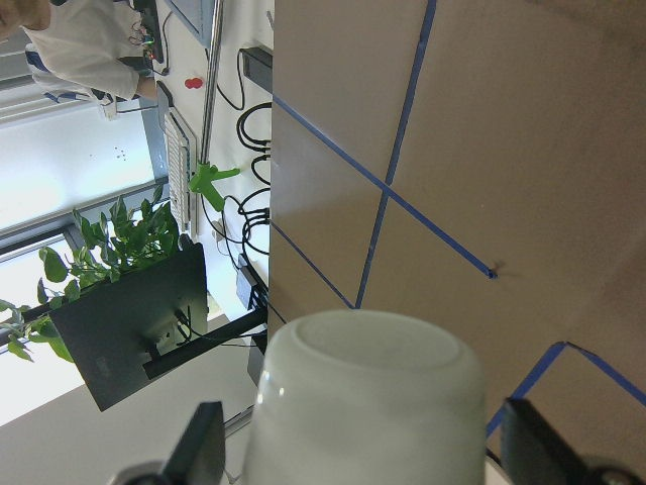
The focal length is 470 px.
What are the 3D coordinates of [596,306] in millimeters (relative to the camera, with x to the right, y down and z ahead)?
(223, 56, 389)

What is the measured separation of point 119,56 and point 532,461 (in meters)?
1.63

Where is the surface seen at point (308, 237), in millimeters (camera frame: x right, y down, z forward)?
(-32, -3, 748)

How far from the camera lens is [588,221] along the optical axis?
0.36 m

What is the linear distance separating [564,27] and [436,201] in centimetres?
20.3

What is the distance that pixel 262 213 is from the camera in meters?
0.93

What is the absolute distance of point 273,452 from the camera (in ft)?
0.43

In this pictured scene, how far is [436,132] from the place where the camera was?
0.45 m

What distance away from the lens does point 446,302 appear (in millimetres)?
540

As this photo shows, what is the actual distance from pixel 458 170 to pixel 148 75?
1360mm

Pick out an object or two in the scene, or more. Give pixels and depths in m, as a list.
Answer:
- cup (368, 403): 0.127 m

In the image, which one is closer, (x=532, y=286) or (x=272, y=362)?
(x=272, y=362)

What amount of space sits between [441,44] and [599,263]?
22.5 cm

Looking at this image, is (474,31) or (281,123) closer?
(474,31)

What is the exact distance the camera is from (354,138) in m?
0.55

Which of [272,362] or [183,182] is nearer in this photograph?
[272,362]

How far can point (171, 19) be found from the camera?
100.1cm

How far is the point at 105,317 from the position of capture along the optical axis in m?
0.94
